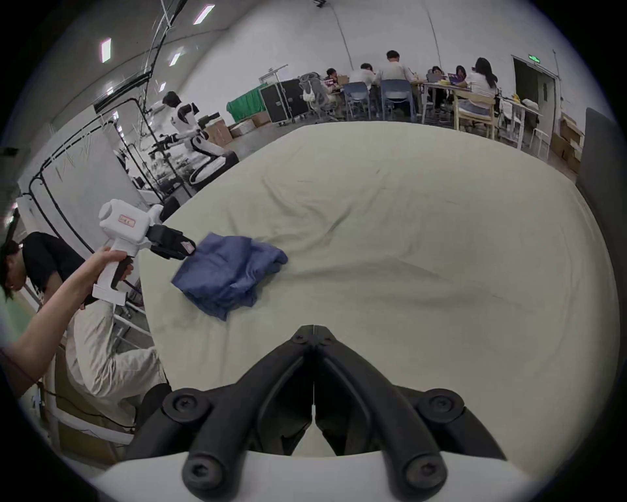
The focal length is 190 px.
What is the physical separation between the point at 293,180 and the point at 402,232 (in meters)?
0.41

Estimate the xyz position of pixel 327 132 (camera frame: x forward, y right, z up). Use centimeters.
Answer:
(96.3, 8.4, 70.6)

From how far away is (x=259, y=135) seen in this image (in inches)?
176.18

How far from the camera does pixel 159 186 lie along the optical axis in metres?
3.03

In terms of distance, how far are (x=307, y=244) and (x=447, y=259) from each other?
0.27 m

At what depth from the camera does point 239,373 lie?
0.770 ft

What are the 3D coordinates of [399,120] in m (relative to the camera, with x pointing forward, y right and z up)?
(2.571, 1.561, 2.367)

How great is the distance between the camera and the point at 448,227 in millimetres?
311

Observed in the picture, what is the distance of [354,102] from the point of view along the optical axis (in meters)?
2.65

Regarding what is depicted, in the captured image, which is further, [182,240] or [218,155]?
[218,155]

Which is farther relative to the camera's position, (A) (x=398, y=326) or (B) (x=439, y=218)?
(B) (x=439, y=218)

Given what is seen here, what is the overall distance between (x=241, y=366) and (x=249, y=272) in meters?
0.17

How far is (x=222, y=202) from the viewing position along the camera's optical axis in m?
0.65

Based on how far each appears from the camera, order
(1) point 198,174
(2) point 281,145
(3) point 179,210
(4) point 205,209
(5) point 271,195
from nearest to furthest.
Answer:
(5) point 271,195 < (4) point 205,209 < (3) point 179,210 < (2) point 281,145 < (1) point 198,174

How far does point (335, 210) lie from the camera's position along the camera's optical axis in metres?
0.43

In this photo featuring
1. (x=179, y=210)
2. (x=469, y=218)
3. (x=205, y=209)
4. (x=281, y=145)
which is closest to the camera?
(x=469, y=218)

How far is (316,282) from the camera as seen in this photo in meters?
0.32

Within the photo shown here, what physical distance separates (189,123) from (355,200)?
2.38 meters

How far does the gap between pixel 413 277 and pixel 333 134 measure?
0.93 m

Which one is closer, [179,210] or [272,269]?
[272,269]

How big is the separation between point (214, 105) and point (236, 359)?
34.464ft

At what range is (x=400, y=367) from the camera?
0.19 meters

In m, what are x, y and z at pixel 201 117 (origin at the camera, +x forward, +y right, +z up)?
(6.065, -5.140, 6.184)
